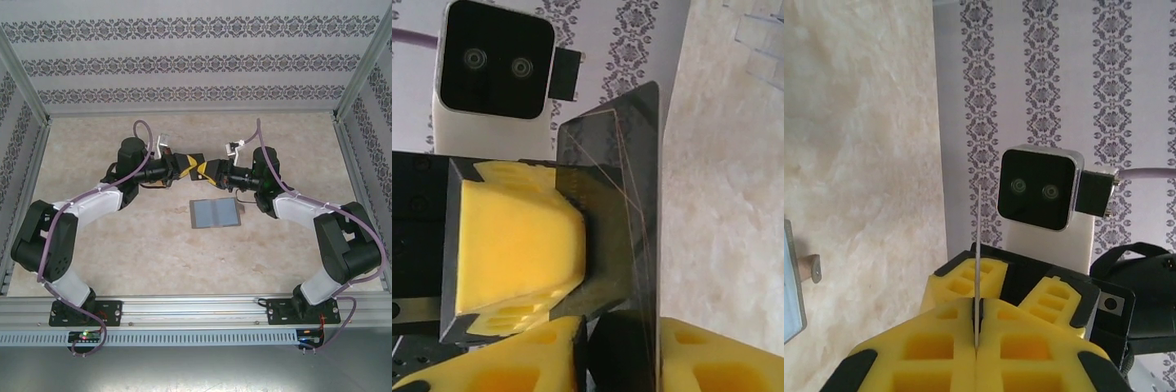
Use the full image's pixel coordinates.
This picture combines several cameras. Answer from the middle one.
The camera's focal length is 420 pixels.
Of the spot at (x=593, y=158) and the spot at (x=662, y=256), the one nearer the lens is the spot at (x=593, y=158).
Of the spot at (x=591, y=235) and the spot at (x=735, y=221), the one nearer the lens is the spot at (x=591, y=235).
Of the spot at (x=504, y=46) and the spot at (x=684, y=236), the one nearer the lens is the spot at (x=504, y=46).
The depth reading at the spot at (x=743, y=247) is 39.7 cm.
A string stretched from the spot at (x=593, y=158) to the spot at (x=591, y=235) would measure 1.8 cm.
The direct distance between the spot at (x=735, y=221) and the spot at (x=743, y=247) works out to 3.0 cm.
